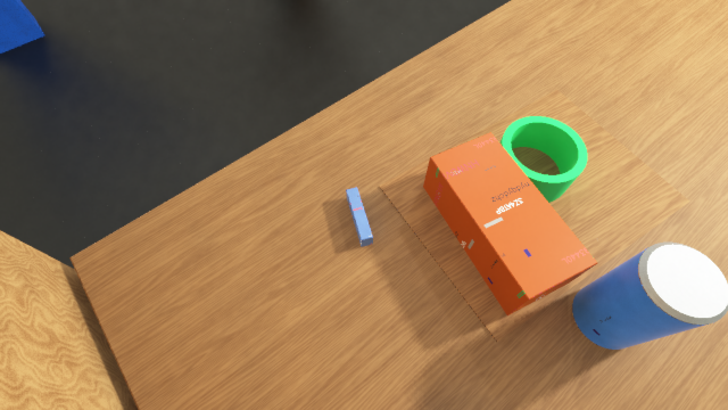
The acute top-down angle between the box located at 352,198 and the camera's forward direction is 15°.
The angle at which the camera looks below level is 61°.
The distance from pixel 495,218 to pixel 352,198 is 6.3 in.
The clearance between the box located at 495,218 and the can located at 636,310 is 0.5 in.
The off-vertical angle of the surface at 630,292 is 0°.
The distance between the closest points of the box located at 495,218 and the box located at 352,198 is 3.2 in.
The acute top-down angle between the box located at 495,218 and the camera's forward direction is 25°.
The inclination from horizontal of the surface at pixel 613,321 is 90°.
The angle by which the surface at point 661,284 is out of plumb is 90°.
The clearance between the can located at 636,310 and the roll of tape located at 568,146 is 4.1 in.
